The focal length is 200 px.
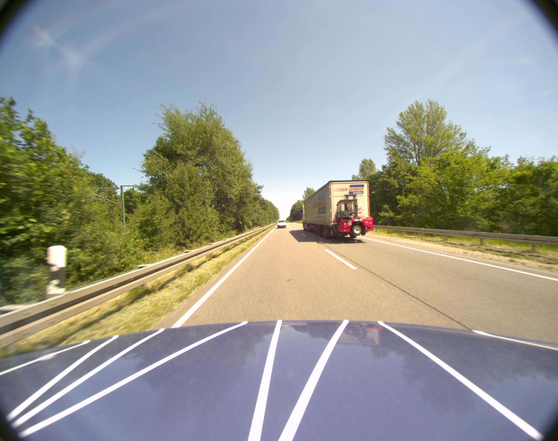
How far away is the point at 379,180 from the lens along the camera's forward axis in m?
11.0

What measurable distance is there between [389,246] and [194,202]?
12419 mm

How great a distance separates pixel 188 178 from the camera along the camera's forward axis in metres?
12.8

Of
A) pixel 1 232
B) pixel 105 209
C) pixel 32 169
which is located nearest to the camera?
pixel 1 232

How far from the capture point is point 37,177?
12.6ft

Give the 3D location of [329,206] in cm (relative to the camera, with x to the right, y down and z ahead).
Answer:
(324, -108, 1282)

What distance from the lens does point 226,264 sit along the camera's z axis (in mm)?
7574

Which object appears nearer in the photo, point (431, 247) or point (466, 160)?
point (431, 247)

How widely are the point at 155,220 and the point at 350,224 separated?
9801 mm

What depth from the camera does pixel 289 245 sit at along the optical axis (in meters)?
12.8

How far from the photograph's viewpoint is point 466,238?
1039cm

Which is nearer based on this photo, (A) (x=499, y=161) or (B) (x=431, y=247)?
(B) (x=431, y=247)

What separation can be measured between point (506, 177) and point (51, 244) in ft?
78.9

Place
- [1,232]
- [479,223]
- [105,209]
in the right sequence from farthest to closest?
[479,223] → [105,209] → [1,232]

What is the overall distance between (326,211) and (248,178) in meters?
12.8

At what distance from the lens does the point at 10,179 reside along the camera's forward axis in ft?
12.0

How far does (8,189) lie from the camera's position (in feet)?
12.1

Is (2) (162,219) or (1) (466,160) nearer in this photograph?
(2) (162,219)

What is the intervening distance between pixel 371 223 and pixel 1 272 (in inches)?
460

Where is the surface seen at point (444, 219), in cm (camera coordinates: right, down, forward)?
(1334, -26, 1589)

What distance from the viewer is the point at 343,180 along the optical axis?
11.1 metres

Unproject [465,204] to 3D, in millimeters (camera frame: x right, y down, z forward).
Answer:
(14526, -1432, 15382)

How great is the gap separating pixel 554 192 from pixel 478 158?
4595 mm
